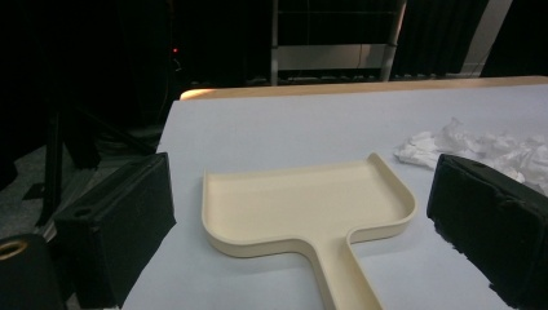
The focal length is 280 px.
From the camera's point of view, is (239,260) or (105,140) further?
(105,140)

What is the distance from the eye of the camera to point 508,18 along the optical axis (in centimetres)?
124.0

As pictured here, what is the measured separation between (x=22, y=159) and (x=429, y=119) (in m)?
1.606

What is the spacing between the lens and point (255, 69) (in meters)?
1.808

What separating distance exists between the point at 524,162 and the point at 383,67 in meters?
1.676

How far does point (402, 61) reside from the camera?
86.28 inches

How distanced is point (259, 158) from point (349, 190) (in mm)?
102

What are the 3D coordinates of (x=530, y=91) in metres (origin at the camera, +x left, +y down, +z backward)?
(-0.454, -0.112, -0.489)

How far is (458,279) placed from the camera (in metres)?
0.189

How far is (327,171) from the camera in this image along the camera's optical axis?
11.30 inches

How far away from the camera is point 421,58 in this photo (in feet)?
7.216

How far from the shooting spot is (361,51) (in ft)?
5.680

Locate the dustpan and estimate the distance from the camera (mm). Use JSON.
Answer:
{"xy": [304, 204], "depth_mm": 246}

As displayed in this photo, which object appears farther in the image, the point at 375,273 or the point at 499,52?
the point at 499,52

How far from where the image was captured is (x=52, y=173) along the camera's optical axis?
106.4 cm

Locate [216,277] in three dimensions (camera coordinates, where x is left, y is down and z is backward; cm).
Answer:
(3.8, 8.3, -19.0)

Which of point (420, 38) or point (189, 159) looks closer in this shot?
point (189, 159)
